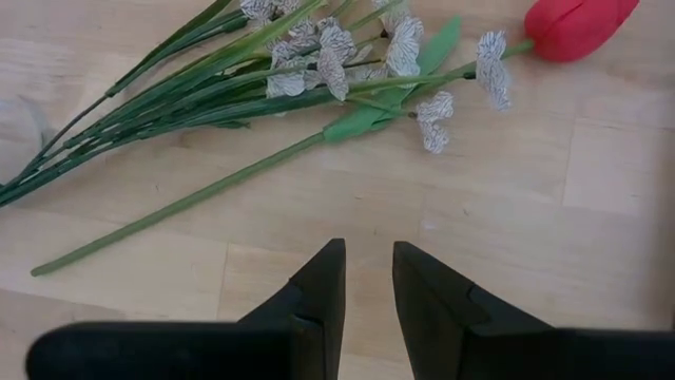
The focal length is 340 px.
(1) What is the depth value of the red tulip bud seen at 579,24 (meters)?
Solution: About 0.148 meters from the camera.
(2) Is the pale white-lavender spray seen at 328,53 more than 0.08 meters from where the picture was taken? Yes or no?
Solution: yes
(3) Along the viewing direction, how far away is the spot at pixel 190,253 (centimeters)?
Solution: Maybe 18.3 centimeters.
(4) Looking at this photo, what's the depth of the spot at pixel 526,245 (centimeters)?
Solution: That's 17.3 centimeters.
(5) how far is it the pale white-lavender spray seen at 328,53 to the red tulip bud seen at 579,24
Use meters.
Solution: Looks like 0.111 meters.
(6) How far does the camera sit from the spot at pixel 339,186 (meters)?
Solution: That's 0.179 meters.
